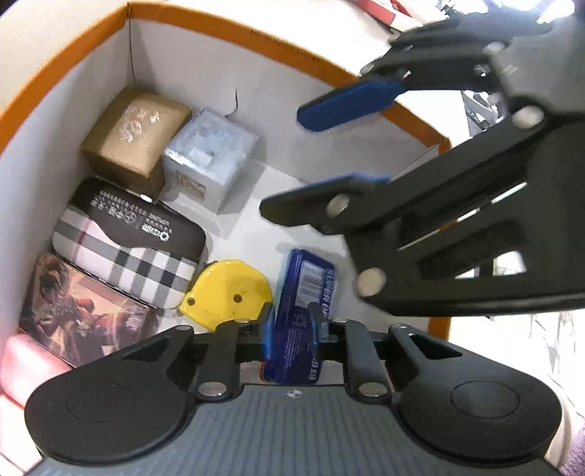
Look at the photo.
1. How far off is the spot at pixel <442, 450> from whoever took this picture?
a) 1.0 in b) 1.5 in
b)
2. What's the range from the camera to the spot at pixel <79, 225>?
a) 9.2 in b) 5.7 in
b)
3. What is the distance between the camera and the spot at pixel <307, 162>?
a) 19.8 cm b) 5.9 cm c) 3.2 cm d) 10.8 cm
a)
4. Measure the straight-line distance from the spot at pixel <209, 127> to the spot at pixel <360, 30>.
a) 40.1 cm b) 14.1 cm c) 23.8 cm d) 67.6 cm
a)
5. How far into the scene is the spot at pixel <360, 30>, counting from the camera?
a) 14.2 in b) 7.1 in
a)
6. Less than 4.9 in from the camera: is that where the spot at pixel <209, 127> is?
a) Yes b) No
b)
